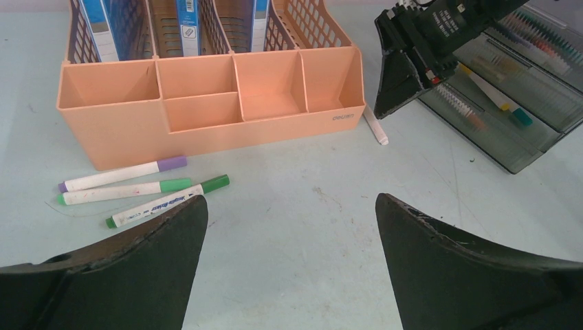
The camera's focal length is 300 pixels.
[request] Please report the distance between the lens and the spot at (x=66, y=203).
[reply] 11.1 inches
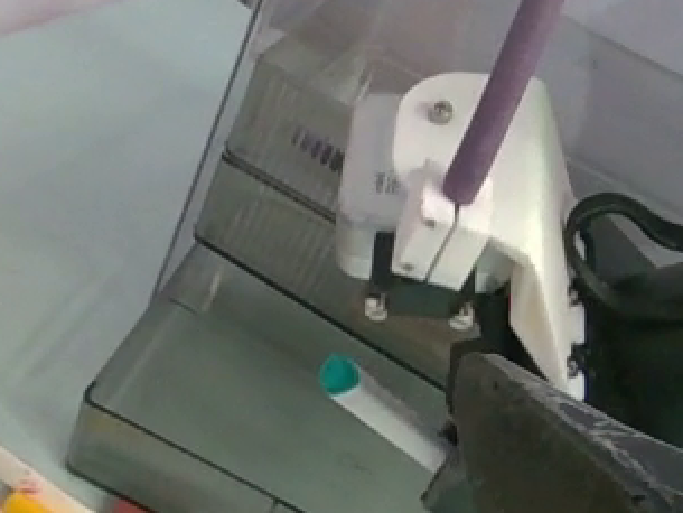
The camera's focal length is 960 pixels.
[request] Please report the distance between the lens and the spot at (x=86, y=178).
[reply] 21.5 inches
